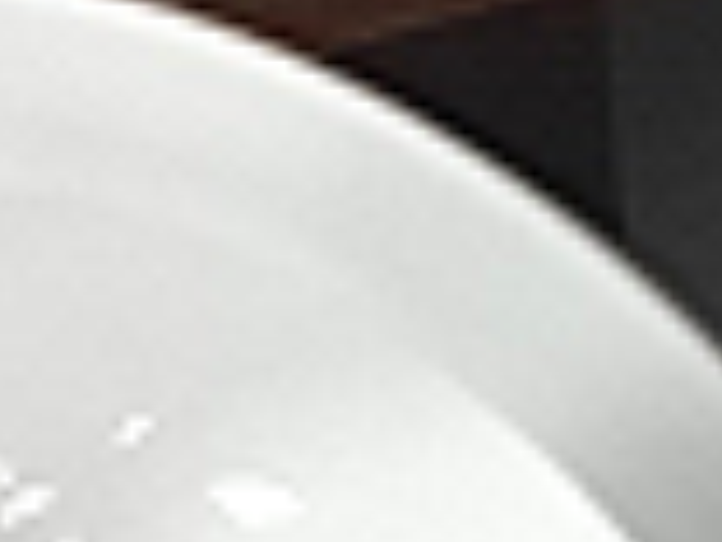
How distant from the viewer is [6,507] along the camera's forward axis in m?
0.185

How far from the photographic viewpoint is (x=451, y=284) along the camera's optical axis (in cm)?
12.4

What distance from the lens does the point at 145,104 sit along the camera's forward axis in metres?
0.135

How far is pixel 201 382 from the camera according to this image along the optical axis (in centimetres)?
17.1

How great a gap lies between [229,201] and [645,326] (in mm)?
47

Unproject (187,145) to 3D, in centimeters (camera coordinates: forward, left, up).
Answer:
(13.6, 1.7, 1.3)

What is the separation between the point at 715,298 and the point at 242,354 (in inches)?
11.87

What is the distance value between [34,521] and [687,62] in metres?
0.342

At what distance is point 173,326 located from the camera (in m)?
0.164

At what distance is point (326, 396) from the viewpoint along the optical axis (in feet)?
0.549

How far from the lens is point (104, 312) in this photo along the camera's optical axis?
165mm

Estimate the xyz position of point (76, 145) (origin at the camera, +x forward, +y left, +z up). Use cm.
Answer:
(14.4, 2.9, 1.3)

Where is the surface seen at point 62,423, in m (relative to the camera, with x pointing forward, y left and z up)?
(0.180, 0.038, -0.021)

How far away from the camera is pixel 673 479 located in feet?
0.378

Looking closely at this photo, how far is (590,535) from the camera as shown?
15.5 cm
